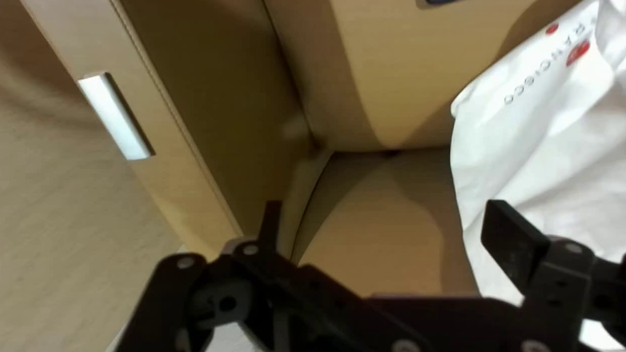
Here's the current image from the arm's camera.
Query: Report the depth value at pixel [199, 144].
A: 64.3cm
B: 38.0cm
C: 108.6cm
Result: B
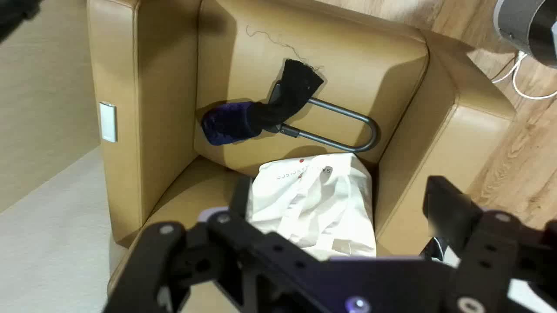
Query: Report the depth value at pixel [37, 224].
A: 194.7cm
B: 55.6cm
C: 104.1cm
Result: C
